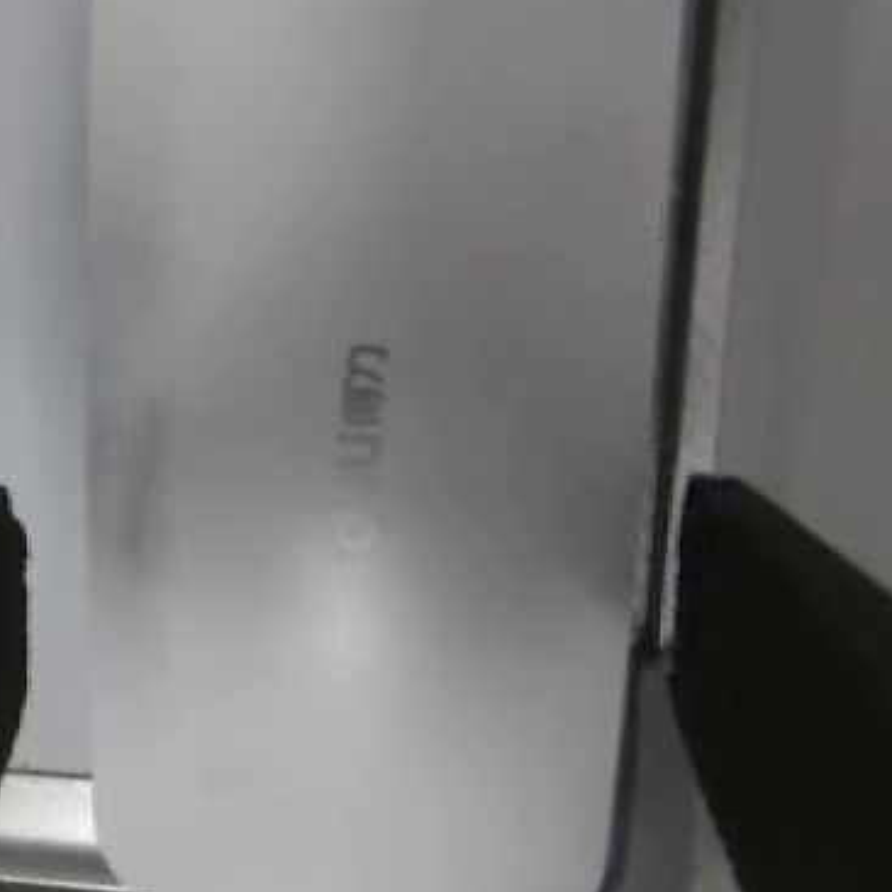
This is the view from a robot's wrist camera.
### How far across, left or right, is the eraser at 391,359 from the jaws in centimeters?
Probably 0.5 cm right.

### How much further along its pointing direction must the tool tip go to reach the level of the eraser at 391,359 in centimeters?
Still 1.3 cm.

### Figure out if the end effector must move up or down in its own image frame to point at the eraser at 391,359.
Up.

